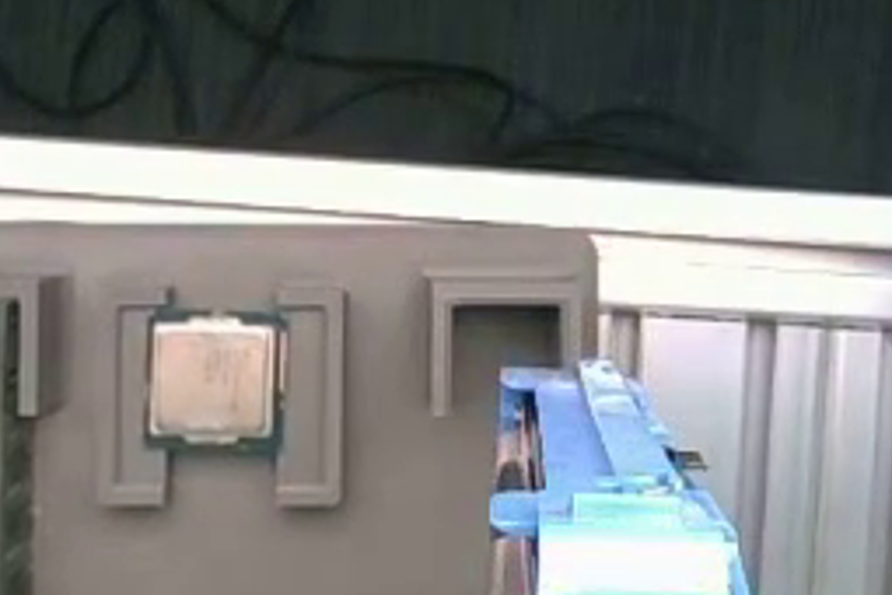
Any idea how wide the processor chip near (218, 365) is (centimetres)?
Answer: 3.4
